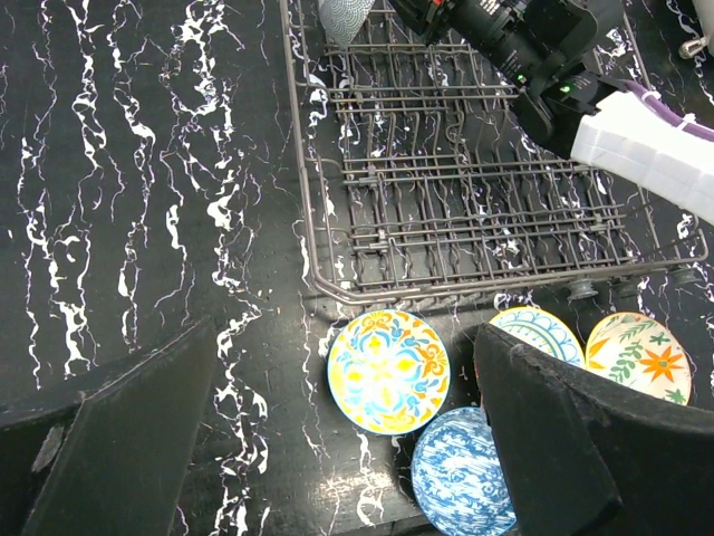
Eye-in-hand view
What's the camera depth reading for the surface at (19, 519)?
approximately 2.4 in

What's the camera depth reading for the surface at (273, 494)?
approximately 17.0 in

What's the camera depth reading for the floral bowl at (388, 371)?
approximately 18.5 in

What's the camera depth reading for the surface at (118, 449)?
approximately 3.3 in

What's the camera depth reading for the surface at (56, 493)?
approximately 2.6 in

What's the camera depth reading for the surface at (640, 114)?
approximately 15.2 in

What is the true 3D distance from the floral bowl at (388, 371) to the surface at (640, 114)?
approximately 13.4 in

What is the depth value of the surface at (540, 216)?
approximately 21.9 in

